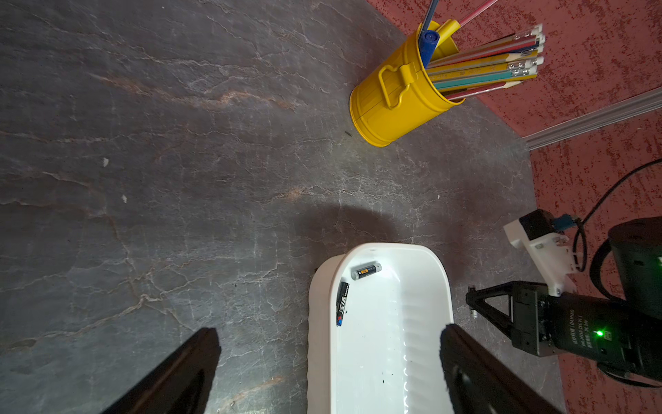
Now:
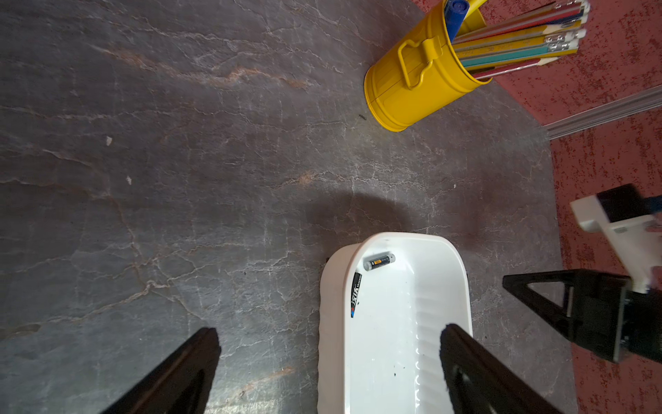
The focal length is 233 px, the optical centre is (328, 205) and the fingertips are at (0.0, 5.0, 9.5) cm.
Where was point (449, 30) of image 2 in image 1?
[422, 57]
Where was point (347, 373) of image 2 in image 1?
[333, 378]
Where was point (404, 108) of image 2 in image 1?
[386, 126]
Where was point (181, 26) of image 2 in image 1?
[176, 54]
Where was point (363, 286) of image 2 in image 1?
[351, 295]
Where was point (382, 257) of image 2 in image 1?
[369, 266]
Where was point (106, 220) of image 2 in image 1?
[101, 237]
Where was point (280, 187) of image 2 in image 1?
[269, 201]
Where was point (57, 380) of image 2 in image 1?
[52, 394]
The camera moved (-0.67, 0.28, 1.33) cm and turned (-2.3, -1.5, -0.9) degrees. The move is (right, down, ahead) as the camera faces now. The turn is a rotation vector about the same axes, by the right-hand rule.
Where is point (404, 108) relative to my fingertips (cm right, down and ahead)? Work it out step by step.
In image 1: (386, 126)
Lens distortion: small
With the camera's turn undone = (386, 126) rotated by (2.3, 1.5, 0.9) degrees = (395, 116)
Disparity in x = 395 − 404 = -9 px, too small to triangulate
Estimated depth ≈ 27.8 cm
Right of the camera ≈ 9.1 cm
Down from the camera ≈ -10.8 cm
From the fingertips = (right, down, depth) − fingertips = (9.1, -10.8, 27.8) − (0.0, 5.0, 9.5) = (9.1, -15.8, 18.3) cm
Between the fingers? no
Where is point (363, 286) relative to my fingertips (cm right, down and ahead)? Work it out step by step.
In image 1: (351, 295)
Lens distortion: small
With the camera's turn undone = (351, 295) rotated by (2.3, 1.5, 0.9) degrees = (355, 285)
Disparity in x = 355 − 363 = -8 px, too small to triangulate
Estimated depth ≈ 25.9 cm
Right of the camera ≈ 3.9 cm
Down from the camera ≈ 8.4 cm
From the fingertips = (right, down, depth) − fingertips = (3.9, 8.4, 25.9) − (0.0, 5.0, 9.5) = (3.9, 3.4, 16.4) cm
Between the fingers? no
